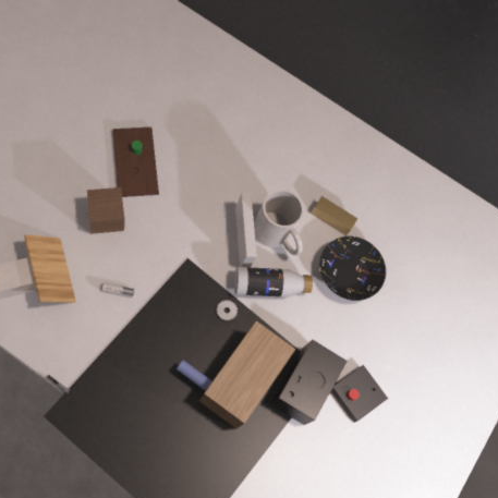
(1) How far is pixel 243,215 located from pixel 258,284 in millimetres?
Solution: Around 115 mm.
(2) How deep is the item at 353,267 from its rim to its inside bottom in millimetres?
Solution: Around 23 mm.
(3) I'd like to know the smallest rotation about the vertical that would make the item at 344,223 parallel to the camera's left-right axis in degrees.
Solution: Around 32 degrees.
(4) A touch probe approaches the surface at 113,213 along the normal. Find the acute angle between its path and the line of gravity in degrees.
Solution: Around 1 degree.
